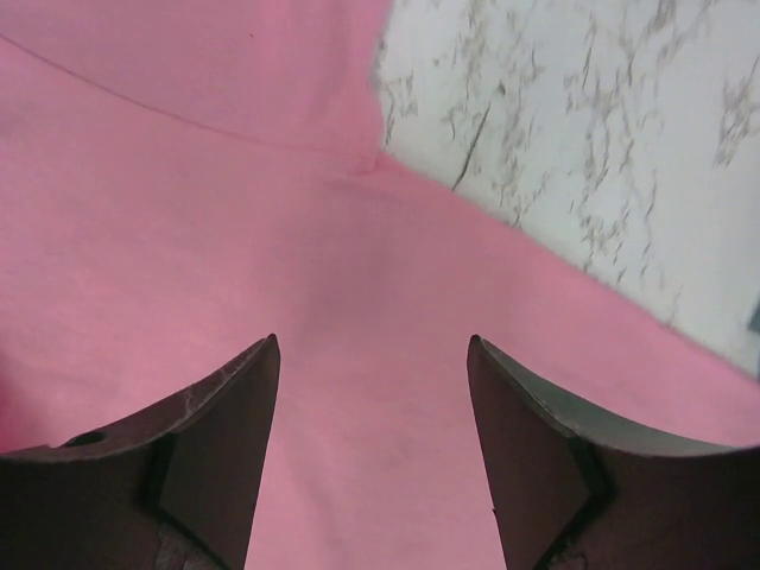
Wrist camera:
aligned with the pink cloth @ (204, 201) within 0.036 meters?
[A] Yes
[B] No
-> B
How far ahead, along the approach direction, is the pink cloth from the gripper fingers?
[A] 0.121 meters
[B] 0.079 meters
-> B
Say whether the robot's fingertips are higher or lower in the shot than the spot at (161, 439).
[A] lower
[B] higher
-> B
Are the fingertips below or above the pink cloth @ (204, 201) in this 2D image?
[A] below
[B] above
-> A
